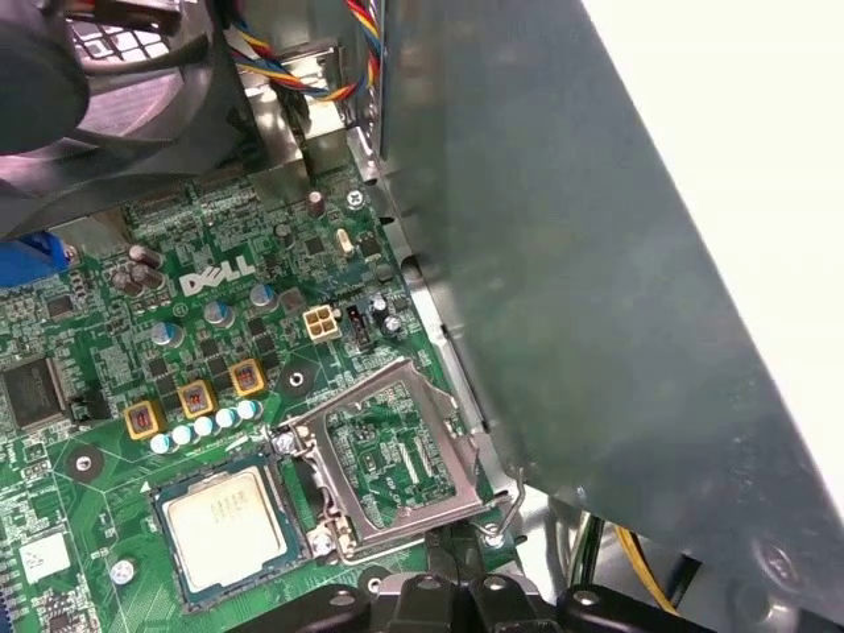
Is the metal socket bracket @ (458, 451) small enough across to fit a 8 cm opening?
yes
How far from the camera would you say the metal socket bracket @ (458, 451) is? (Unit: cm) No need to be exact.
Roughly 18 cm from the viewpoint.
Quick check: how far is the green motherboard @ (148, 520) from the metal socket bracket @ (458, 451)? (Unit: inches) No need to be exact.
Approximately 4 in.
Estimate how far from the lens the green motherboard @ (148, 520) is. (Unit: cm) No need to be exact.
About 17 cm.
